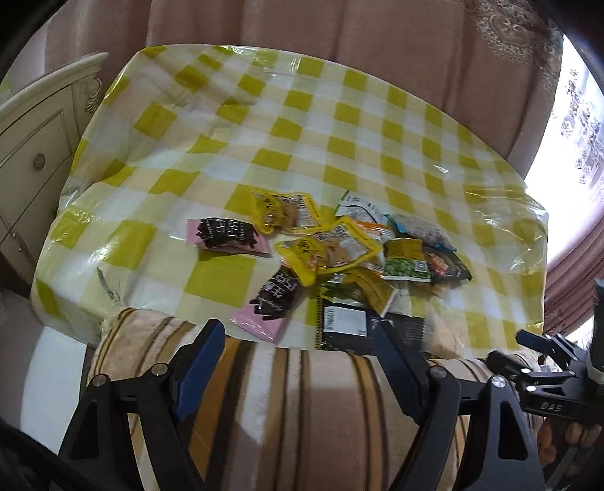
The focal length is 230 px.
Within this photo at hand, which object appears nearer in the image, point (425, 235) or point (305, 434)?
point (305, 434)

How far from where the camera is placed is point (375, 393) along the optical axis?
0.119 meters

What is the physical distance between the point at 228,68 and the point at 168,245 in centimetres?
42.5

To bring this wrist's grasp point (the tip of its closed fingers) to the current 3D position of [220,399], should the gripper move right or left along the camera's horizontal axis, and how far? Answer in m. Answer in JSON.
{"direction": "left", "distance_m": 0.042}

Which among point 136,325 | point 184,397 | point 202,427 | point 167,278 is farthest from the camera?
point 167,278

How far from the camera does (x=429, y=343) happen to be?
196mm

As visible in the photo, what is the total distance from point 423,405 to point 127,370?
14.9 centimetres

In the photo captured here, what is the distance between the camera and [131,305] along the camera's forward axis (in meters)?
0.170

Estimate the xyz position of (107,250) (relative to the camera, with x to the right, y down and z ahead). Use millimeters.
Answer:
(-203, -9, 186)

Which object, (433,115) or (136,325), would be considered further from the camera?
(433,115)

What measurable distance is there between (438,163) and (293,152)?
35.6cm

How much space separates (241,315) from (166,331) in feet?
0.230

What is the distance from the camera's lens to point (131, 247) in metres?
0.197

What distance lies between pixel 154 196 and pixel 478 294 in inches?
19.27

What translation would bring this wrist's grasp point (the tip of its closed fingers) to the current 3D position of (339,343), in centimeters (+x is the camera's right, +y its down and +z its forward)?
(3.5, 3.8, 6.0)

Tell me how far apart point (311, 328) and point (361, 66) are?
60.1 cm

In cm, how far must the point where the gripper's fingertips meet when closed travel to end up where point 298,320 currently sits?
7.4

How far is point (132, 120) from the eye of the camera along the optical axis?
241 millimetres

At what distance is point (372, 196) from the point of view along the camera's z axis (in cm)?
35.3

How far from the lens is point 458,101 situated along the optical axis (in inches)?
16.28

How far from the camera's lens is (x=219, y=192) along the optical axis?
0.903 feet

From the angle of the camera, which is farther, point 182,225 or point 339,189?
point 339,189

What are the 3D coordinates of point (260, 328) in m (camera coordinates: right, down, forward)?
(-0.032, 0.057, 0.186)

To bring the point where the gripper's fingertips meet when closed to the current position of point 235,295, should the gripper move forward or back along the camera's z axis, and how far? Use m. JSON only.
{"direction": "forward", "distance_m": 0.073}

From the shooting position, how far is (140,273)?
0.187 metres

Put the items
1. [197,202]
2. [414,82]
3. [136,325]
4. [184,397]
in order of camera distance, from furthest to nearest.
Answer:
[414,82], [197,202], [136,325], [184,397]

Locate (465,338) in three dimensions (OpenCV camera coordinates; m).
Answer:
(0.218, 0.104, 0.236)
